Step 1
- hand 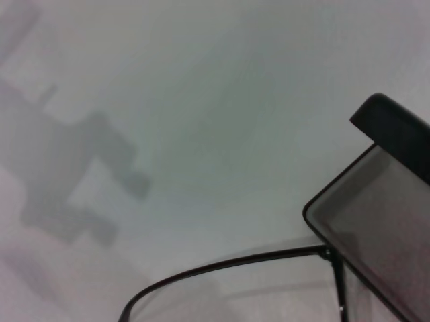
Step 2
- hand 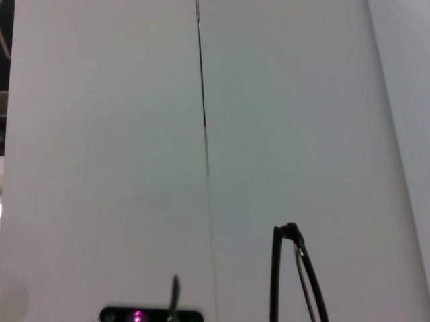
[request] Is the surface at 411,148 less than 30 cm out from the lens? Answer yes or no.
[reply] No.
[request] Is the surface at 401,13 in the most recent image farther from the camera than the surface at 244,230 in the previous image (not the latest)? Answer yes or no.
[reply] Yes.
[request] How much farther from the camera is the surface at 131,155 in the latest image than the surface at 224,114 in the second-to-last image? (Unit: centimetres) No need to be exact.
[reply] 44 cm.
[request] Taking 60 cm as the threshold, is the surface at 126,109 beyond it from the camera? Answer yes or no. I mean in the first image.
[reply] No.
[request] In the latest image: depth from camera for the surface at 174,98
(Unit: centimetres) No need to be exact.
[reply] 75 cm.
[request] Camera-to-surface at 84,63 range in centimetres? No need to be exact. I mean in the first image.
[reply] 34 cm.
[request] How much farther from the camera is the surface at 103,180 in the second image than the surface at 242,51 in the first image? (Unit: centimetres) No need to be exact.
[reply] 42 cm.
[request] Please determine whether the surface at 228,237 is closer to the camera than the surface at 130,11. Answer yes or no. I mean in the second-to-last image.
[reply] Yes.
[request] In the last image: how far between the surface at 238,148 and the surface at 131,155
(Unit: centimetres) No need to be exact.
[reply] 19 cm.
